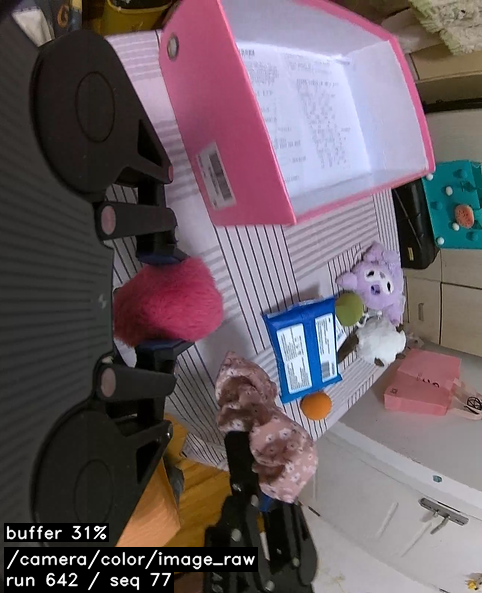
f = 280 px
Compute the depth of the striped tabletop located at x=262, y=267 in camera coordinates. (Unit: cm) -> 28.9 cm.
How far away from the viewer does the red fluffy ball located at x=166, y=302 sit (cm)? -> 12.0 cm.
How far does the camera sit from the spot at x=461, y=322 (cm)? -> 99.7 cm.
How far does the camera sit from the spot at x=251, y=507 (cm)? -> 12.5 cm.
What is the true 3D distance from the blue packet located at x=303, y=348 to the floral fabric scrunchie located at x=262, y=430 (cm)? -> 17.0 cm.
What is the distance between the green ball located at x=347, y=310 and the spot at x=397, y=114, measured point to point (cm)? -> 28.5 cm.
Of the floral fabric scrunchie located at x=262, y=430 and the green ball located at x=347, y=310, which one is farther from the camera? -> The green ball.
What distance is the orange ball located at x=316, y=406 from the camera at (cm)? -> 34.9 cm.
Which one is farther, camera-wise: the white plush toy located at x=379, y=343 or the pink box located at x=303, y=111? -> The white plush toy.
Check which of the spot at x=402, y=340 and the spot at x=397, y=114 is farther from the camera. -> The spot at x=402, y=340.
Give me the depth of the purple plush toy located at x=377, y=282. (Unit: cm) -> 35.3 cm.
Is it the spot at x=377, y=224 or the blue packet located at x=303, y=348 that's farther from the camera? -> The spot at x=377, y=224.
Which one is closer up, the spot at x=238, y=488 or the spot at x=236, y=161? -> The spot at x=238, y=488.
